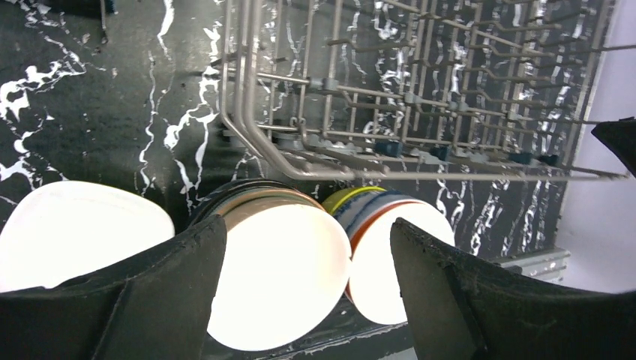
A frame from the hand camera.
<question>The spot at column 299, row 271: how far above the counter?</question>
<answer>0.118 m</answer>
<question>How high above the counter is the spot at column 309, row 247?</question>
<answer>0.121 m</answer>
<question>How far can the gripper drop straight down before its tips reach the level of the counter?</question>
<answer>0.182 m</answer>
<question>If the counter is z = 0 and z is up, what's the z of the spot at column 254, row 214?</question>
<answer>0.119 m</answer>
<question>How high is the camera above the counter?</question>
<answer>0.306 m</answer>
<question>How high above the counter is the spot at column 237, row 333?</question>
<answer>0.114 m</answer>
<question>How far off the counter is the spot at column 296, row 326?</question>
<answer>0.114 m</answer>
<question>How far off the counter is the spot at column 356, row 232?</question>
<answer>0.098 m</answer>
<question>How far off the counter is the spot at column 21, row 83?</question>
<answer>0.000 m</answer>
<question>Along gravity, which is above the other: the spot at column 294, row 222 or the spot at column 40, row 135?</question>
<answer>the spot at column 294, row 222</answer>
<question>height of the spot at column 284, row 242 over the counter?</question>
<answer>0.121 m</answer>
